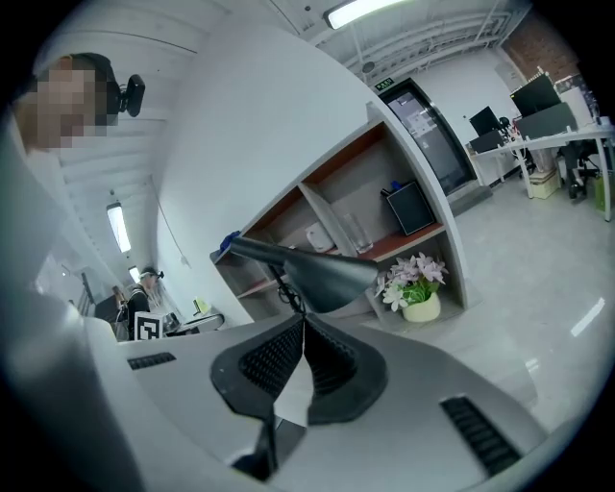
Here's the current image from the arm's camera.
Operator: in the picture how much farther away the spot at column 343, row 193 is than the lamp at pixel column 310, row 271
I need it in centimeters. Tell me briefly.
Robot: Close to 20.0 centimetres.
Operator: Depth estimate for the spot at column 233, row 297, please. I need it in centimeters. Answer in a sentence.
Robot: I'd estimate 105.0 centimetres.
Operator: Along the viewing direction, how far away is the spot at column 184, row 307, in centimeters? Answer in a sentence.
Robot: I'd say 216.4 centimetres.
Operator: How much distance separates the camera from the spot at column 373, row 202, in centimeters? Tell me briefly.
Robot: Around 42.0 centimetres.
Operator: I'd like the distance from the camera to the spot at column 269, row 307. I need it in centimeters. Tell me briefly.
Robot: Somewhere near 79.0 centimetres.
